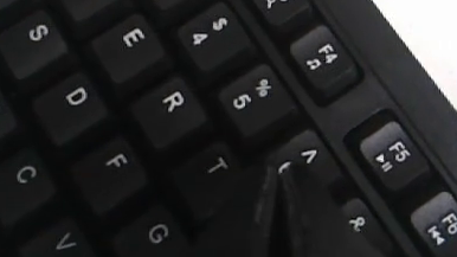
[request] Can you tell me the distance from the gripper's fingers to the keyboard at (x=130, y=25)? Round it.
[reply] 6 centimeters
